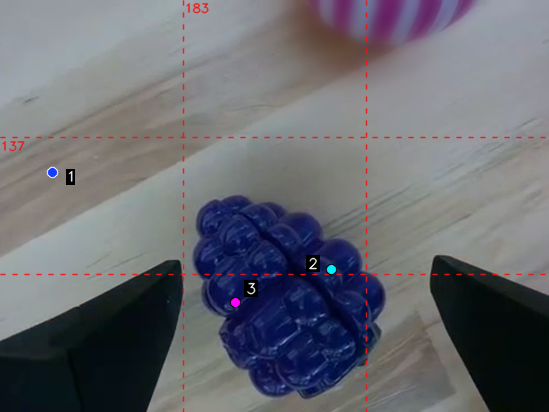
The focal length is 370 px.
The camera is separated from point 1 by 128 mm.
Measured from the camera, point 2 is 98 mm away.
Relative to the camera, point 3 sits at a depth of 100 mm.
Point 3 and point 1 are 82 mm apart.
